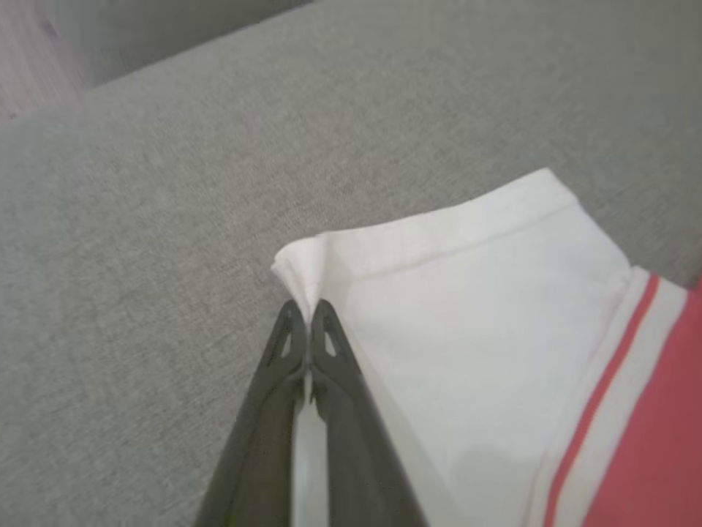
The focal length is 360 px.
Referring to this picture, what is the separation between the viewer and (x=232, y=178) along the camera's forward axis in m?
0.134

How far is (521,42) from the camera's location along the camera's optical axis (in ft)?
0.602

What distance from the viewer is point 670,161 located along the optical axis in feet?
0.538

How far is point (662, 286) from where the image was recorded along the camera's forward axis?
0.134 m

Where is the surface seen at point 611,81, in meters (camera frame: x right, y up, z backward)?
(0.121, 0.084, -0.179)

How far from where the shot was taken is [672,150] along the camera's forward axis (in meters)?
0.167

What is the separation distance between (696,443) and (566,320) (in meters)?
0.052

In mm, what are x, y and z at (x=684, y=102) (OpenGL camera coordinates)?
(155, 75, -180)

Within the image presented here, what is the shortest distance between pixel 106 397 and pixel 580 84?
0.230m

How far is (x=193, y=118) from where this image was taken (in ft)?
0.473

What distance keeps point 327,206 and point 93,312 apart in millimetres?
88

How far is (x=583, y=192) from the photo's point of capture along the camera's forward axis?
0.494 ft

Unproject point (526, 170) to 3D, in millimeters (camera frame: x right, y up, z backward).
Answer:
(69, 37, -151)

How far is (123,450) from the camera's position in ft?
0.307

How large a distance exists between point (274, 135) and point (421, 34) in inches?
3.69

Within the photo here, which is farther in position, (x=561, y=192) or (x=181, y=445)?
(x=561, y=192)

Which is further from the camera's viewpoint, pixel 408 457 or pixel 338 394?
pixel 408 457

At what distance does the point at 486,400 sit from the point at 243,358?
0.076 m

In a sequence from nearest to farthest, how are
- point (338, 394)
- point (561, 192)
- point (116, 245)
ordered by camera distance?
point (338, 394) → point (116, 245) → point (561, 192)

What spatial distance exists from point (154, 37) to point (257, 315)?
29.7 centimetres

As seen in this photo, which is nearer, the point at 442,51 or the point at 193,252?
the point at 193,252

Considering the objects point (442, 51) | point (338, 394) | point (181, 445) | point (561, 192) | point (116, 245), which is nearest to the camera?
point (338, 394)

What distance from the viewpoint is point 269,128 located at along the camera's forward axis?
0.477 feet
